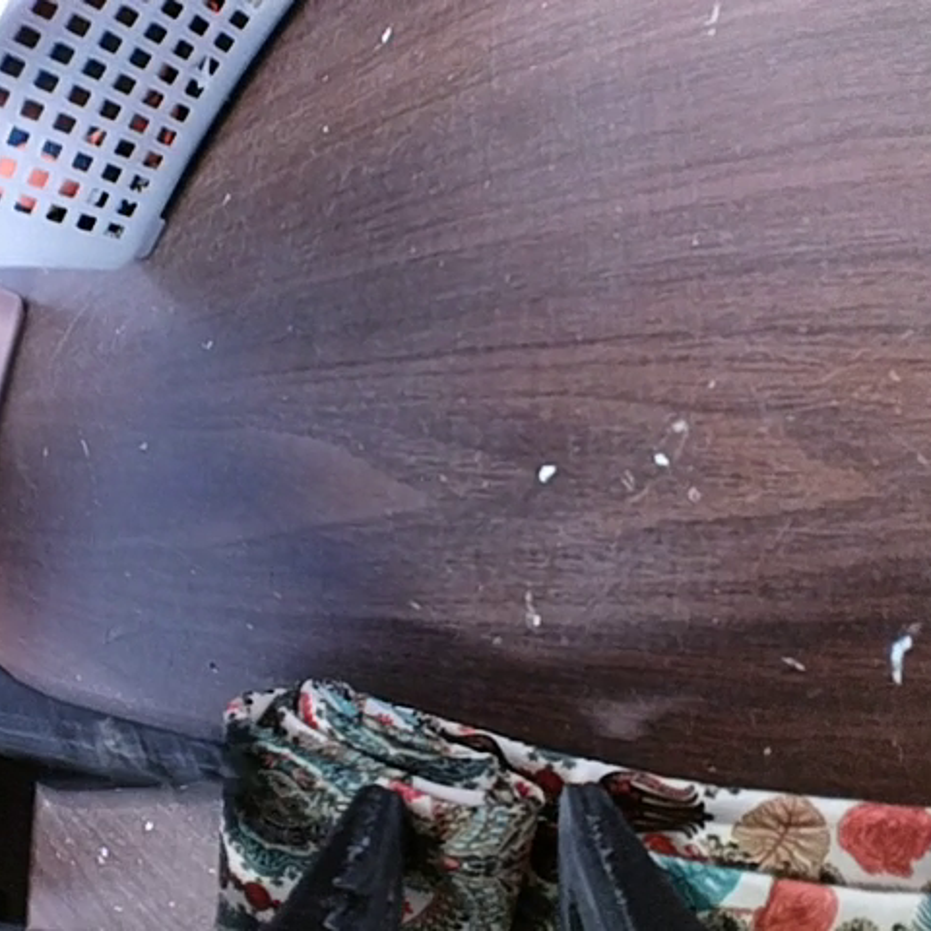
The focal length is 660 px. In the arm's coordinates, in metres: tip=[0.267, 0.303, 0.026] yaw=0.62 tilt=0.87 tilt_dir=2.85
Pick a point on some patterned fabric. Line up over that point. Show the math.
Patterned fabric: at (763, 862)
Spot straight below the gripper: (479, 815)
Offset right in the picture ≈ 0.042 m
Offset up in the picture ≈ -0.007 m
Picture right, in the arm's axes = (cos(yaw), sin(yaw)) = (cos(0.62), sin(0.62)) = (0.814, 0.581)
Picture up, in the arm's axes = (-sin(yaw), cos(yaw)) = (-0.581, 0.814)
Move = offset right * picture right + offset up * picture up = 0.042 * (0.814, 0.581) + (-0.007) * (-0.581, 0.814) = (0.038, 0.019) m
New position = tip + move = (0.267, 0.303) + (0.038, 0.019) = (0.305, 0.322) m
Length of the move = sqrt(0.038^2 + 0.019^2) = 0.042 m
Lined up before the move (within 0.02 m)? 0.042 >= 0.02, so no
